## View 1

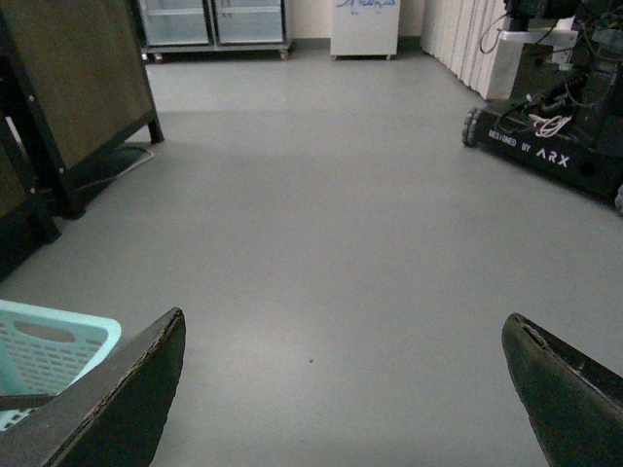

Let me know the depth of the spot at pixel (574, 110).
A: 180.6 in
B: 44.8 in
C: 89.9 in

B

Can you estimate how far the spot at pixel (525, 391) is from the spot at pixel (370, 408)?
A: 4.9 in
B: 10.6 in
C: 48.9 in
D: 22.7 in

D

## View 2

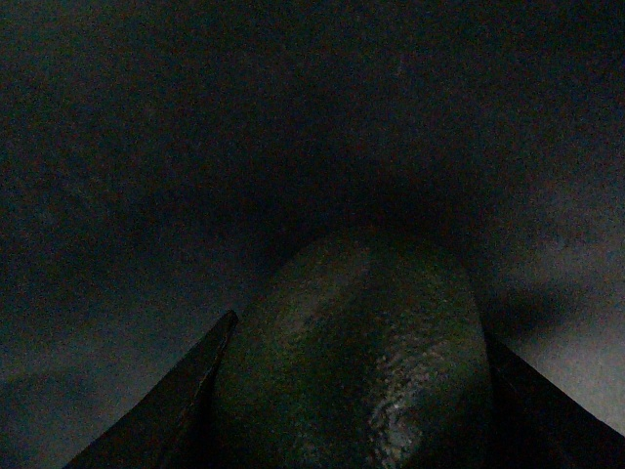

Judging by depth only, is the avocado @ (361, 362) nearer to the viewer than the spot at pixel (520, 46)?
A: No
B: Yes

B

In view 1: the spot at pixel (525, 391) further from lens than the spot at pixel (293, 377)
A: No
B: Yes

A

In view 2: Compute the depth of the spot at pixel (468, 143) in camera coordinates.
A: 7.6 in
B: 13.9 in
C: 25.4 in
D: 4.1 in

D

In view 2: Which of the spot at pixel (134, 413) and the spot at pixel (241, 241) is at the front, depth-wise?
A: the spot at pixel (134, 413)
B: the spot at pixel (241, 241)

A

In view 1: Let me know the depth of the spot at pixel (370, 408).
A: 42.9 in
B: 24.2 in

B

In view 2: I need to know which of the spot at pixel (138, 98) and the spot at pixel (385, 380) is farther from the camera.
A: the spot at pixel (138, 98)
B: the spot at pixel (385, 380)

A

